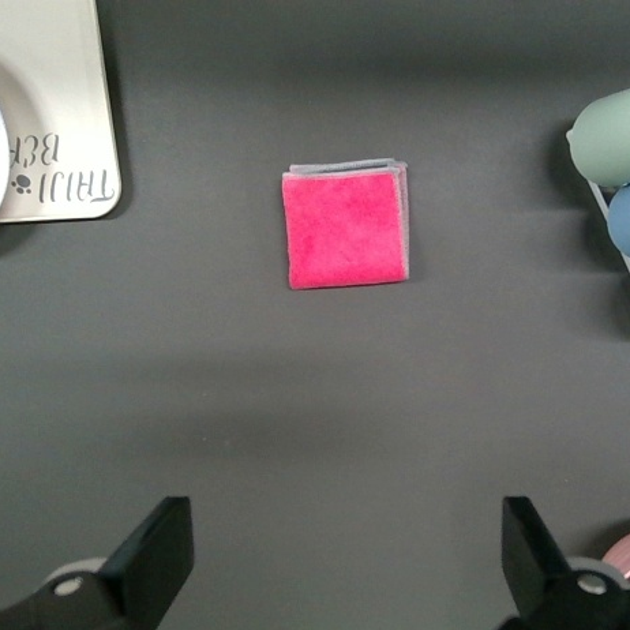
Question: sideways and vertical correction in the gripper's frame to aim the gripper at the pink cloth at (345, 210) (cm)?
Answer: 1.1 centimeters left, 13.4 centimeters up

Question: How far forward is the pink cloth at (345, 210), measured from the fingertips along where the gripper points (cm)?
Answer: about 36.7 centimeters

